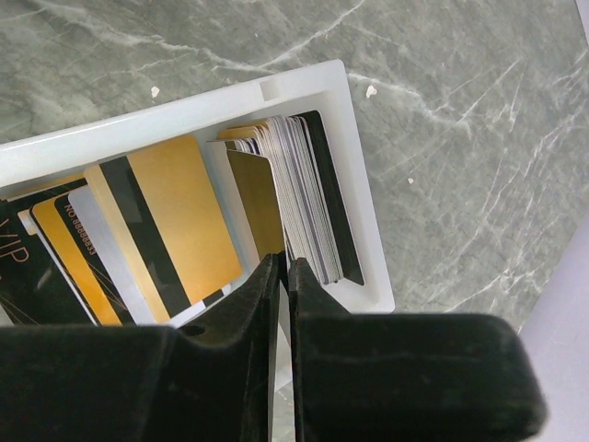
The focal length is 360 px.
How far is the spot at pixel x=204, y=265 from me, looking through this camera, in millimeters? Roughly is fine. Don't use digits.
One hundred ninety-eight millimetres.
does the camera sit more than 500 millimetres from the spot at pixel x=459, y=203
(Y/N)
N.
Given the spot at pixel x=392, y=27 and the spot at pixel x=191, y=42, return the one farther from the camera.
The spot at pixel x=392, y=27.
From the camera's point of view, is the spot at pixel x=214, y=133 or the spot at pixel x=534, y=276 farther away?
The spot at pixel x=534, y=276.
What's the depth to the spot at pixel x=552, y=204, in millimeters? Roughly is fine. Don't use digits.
Four hundred three millimetres.
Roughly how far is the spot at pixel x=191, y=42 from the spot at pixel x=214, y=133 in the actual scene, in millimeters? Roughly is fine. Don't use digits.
Forty-eight millimetres.
